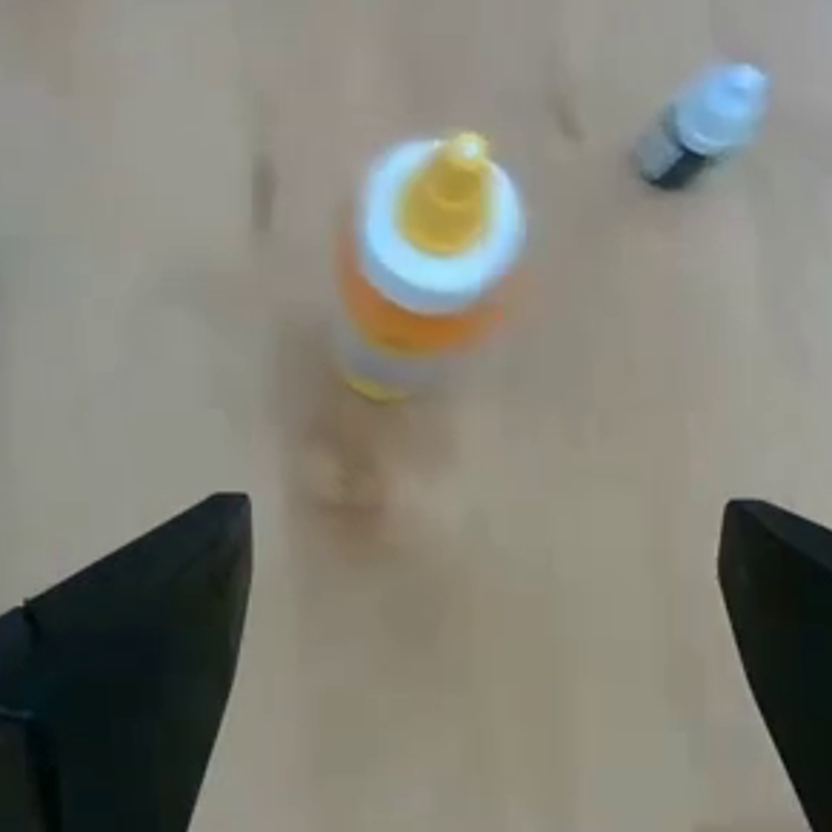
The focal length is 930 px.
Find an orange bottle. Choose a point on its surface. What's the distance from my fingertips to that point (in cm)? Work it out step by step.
Where the fingertips would meet: pixel (483, 536), depth ≈ 11.0 cm
Orange bottle: pixel (430, 247), depth ≈ 15.0 cm
Ahead = object depth - fingertip depth = 15.0 - 11.0 = 4.0 cm
Right of the fingertips ≈ -0.5 cm
Down from the fingertips ≈ -4.0 cm
Straight-line distance = √(ahead² + right² + down²) = √(4.0² + (-0.5)² + (-4.0)²) = 5.7 cm
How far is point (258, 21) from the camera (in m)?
0.259
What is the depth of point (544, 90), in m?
0.265
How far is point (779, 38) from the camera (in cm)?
27.7
